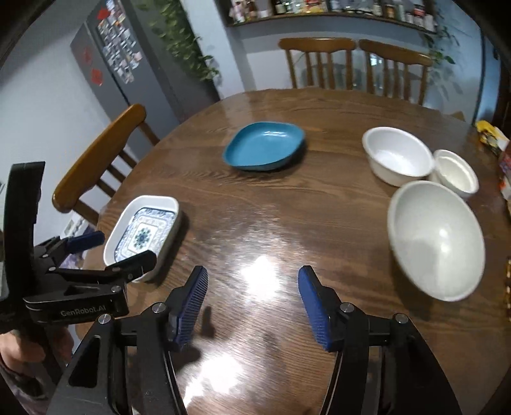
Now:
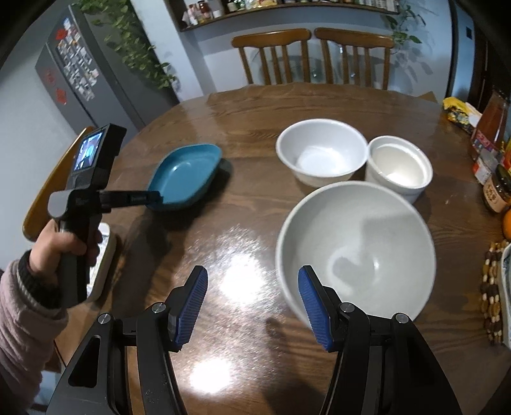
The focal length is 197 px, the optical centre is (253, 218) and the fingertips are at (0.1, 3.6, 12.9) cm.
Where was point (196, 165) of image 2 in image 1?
[277, 139]
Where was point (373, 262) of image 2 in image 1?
[441, 248]
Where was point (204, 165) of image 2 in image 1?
[286, 140]
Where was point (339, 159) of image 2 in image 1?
[406, 162]
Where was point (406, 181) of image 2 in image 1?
[459, 187]
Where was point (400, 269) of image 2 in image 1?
[460, 253]
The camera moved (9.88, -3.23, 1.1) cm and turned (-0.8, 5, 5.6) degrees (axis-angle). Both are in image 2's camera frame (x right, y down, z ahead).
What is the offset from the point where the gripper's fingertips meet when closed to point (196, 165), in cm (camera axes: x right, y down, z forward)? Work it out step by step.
Same point in image 1: (277, 139)
Lens distortion: too large to triangulate
Depth by eye ≈ 32.2 cm
Right of the camera ≈ -9.9 cm
Down from the camera ≈ -9.2 cm
From the fingertips = (right, down, depth) - fingertips = (-9.9, -9.2, 32.2) - (0.1, 3.6, 12.9) = (-10.0, -12.8, 19.3) cm
Between the fingers? no
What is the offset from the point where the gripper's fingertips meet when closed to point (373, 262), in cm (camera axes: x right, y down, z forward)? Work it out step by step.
Same point in image 1: (441, 248)
Lens distortion: too large to triangulate
Depth by eye ≈ 17.1 cm
Right of the camera ≈ 12.3 cm
Down from the camera ≈ 4.5 cm
From the fingertips = (right, down, depth) - fingertips = (12.3, 4.5, 17.1) - (0.1, 3.6, 12.9) = (12.2, 0.9, 4.2) cm
Between the fingers? no
